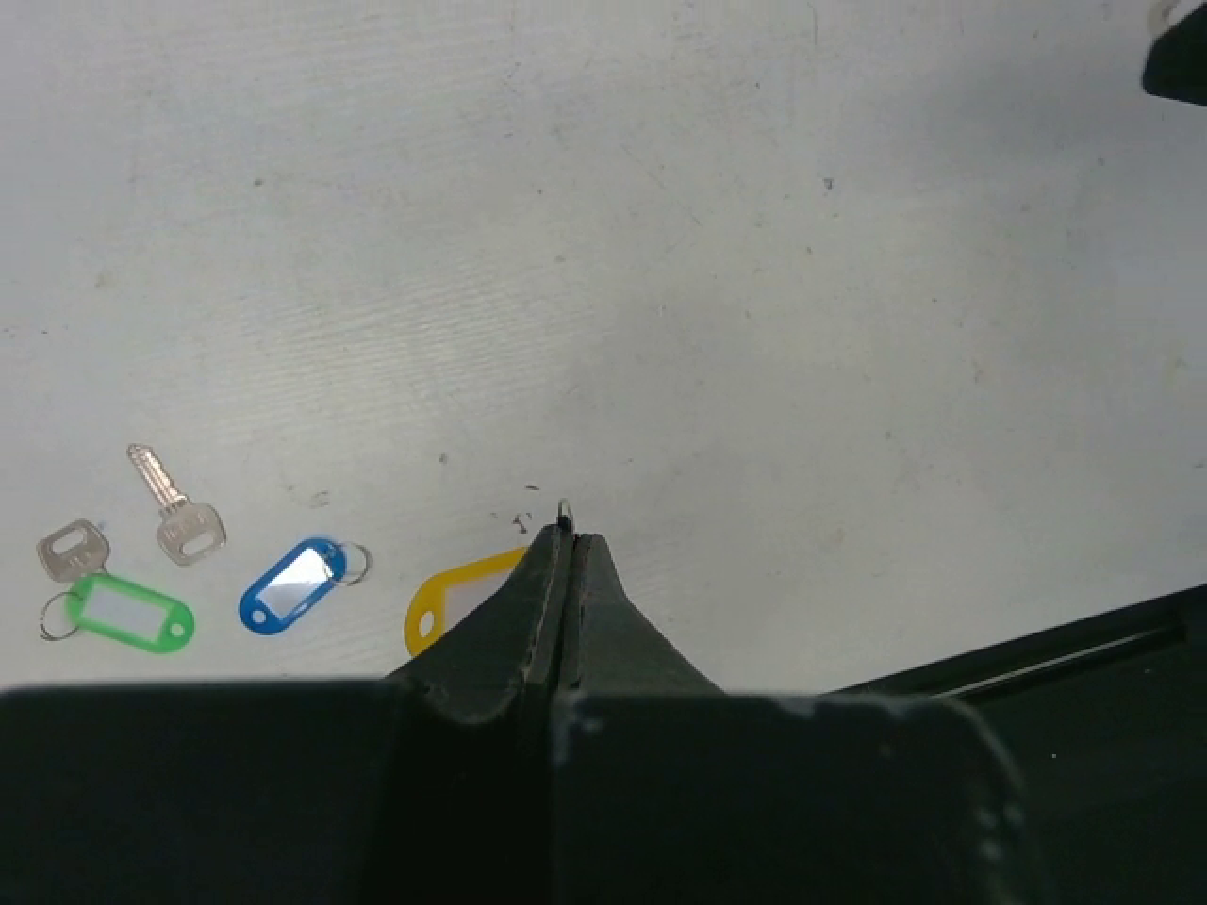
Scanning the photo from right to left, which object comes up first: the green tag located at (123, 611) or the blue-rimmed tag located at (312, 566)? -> the blue-rimmed tag
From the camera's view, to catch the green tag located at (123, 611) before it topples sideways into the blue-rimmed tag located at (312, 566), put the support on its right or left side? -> right
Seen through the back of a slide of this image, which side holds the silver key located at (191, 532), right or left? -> right
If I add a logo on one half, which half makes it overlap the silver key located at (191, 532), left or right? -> left
